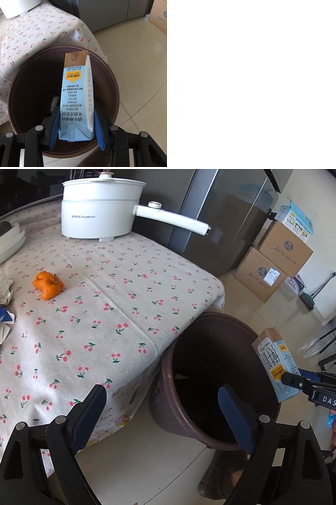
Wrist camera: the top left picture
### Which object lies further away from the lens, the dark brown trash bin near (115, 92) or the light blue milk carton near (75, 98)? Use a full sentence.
Comparing the dark brown trash bin near (115, 92) with the light blue milk carton near (75, 98), the object at greater depth is the dark brown trash bin.

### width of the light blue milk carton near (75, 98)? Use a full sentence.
A grasp on the light blue milk carton near (75, 98) requires a jaw opening of about 0.039 meters.

